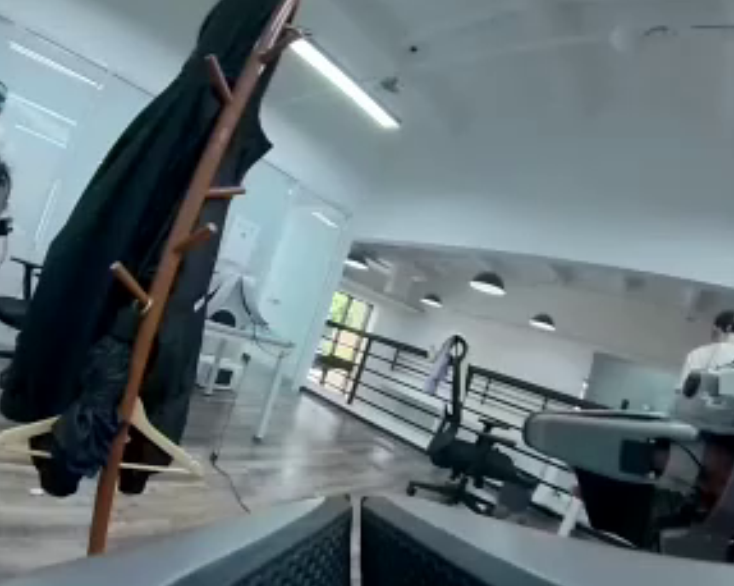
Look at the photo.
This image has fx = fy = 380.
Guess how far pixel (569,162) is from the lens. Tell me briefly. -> 3.56m, roughly.
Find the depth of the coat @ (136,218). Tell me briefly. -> 0.63m from the camera.
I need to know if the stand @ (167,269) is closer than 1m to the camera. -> Yes
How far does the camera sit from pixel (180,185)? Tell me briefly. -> Approximately 0.66m.
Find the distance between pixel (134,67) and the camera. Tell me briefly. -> That's 2.96m.
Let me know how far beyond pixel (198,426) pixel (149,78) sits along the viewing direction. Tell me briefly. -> 0.48m farther.
